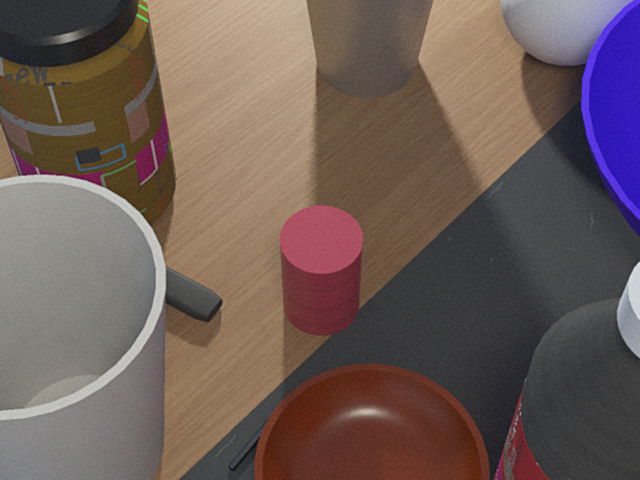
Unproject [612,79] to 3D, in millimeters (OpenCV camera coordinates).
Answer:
(130, -72, 503)

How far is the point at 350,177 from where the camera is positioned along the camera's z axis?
52.5 cm

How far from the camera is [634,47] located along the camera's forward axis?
51.2 centimetres

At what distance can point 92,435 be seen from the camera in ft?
1.18

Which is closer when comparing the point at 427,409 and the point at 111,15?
the point at 111,15

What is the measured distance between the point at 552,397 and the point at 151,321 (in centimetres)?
12.2

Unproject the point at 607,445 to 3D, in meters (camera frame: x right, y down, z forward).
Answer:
(0.078, 0.056, 0.305)

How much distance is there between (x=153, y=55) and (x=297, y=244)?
0.09 meters

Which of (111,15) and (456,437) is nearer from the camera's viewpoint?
(111,15)

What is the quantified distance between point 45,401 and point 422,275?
0.549 feet

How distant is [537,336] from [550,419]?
16.0cm

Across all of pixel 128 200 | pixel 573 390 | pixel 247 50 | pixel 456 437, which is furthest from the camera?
pixel 247 50

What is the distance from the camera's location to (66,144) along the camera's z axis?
1.443 ft

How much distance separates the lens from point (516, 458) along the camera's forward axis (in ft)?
1.15

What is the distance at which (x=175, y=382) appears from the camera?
0.46 meters

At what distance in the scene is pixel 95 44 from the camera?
0.41 m

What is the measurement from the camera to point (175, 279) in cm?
48.4

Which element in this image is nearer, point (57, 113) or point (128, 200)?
point (57, 113)

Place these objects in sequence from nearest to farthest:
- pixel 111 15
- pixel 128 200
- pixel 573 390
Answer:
1. pixel 573 390
2. pixel 111 15
3. pixel 128 200

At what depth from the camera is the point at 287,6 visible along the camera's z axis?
1.936 ft

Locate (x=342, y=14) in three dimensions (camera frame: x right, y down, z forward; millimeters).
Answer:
(10, -100, 503)

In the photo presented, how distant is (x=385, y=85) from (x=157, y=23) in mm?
127

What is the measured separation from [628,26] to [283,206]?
17.4 cm
